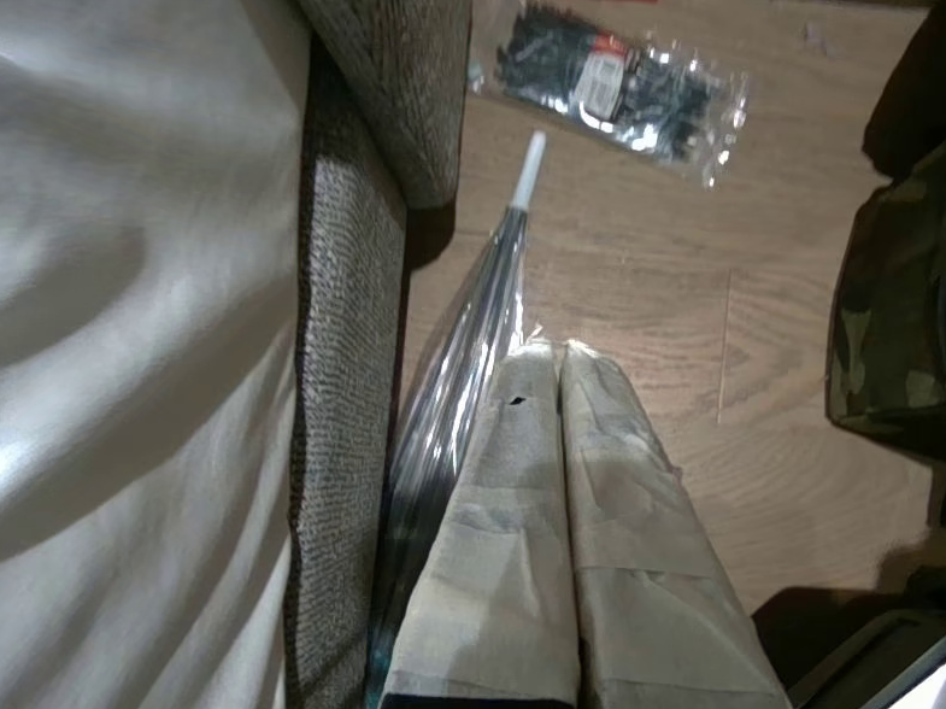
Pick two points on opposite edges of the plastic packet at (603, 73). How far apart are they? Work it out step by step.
Physical span ≈ 8.6 cm
Edges: (581, 130), (620, 34)
Span in pixels = √((620 - 581)² + (130 - 34)²) = 104 px
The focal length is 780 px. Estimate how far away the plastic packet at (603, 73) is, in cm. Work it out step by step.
Depth = focal length · physical span / span in pixels = 780 · 8.6 / 104 = 64.5 cm
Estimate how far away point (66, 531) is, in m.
0.166
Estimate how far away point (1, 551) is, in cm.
14.7
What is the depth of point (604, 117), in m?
0.650
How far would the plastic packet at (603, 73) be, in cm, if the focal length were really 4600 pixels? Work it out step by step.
Depth = focal length · physical span / span in pixels = 4600 · 8.6 / 104 = 380.4 cm
